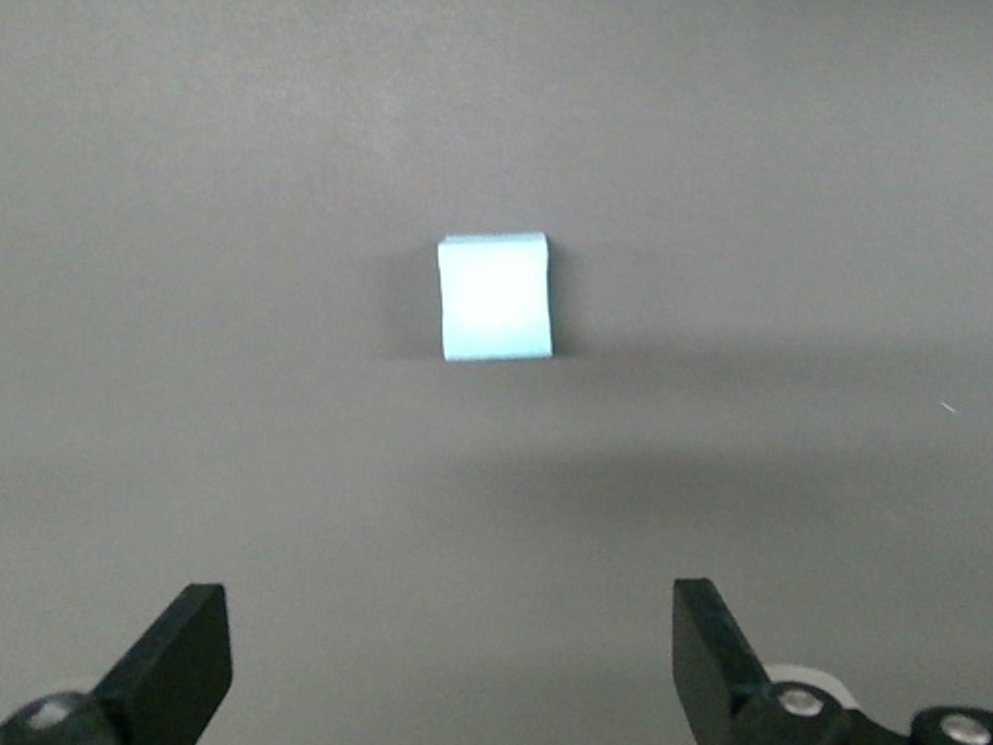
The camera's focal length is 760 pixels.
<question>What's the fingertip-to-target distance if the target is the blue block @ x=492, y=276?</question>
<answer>25.8 centimeters from the fingertips.</answer>
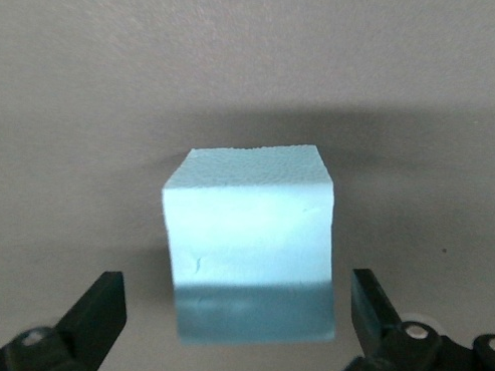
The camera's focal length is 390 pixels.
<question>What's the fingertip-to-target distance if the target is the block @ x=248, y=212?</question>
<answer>6.0 centimeters from the fingertips.</answer>
